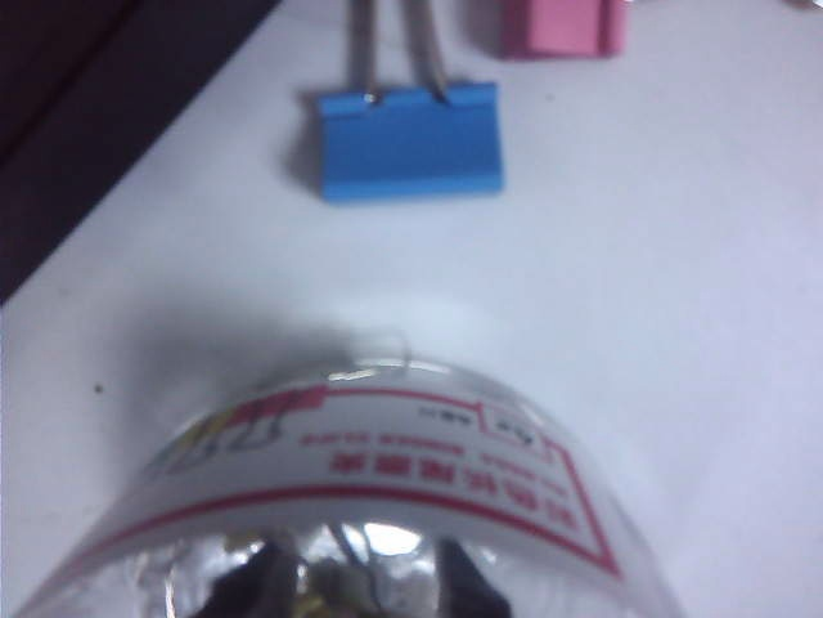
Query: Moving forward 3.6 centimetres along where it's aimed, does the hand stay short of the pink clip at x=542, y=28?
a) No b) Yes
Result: a
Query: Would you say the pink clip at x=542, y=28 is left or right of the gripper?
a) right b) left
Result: a
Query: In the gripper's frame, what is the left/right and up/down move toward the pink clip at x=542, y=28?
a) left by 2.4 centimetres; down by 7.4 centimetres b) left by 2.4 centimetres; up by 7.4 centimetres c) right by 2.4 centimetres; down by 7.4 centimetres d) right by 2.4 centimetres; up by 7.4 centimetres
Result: d
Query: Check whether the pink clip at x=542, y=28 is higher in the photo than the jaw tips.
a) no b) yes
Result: b
